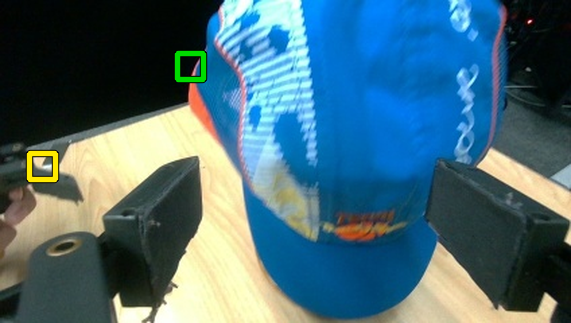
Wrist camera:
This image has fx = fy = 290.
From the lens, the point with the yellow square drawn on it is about 395 mm away.
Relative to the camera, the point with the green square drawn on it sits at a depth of 1262 mm.
